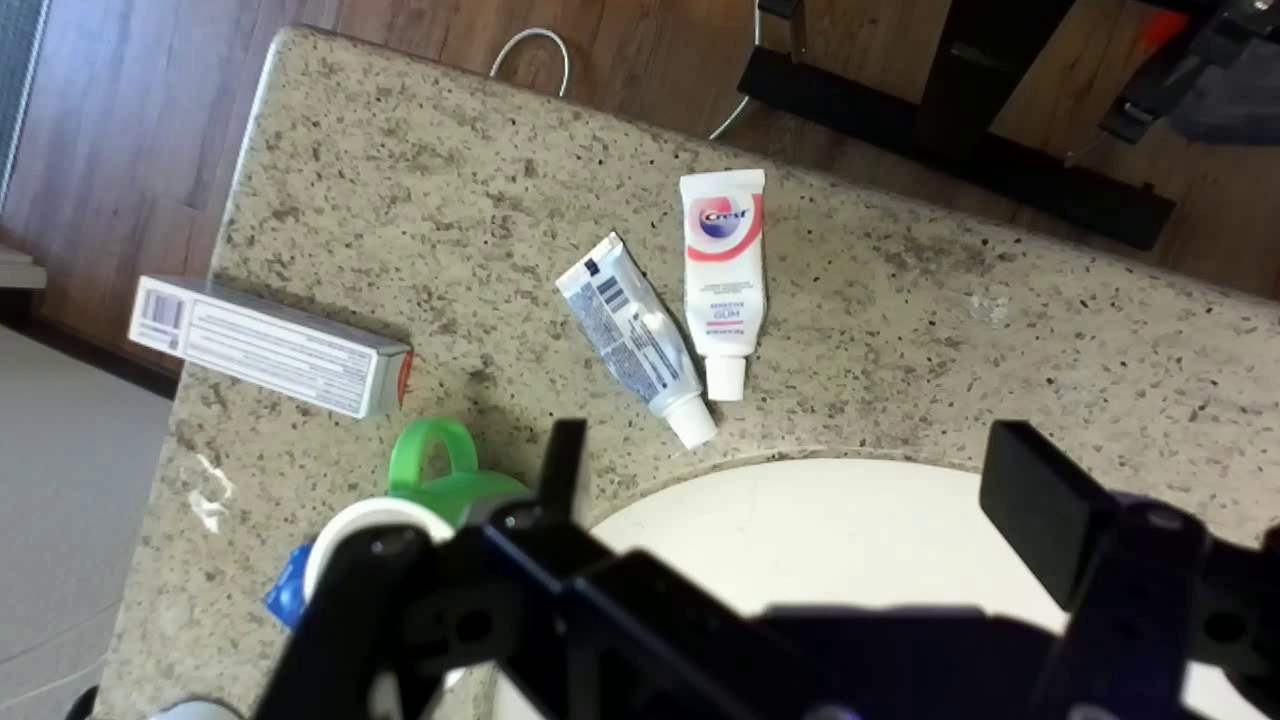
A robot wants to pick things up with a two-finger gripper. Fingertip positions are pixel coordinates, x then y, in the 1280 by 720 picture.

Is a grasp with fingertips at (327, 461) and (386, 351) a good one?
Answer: No

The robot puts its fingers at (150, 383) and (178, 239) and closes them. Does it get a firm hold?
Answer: No

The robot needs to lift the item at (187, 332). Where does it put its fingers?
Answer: [[271, 397], [294, 287]]

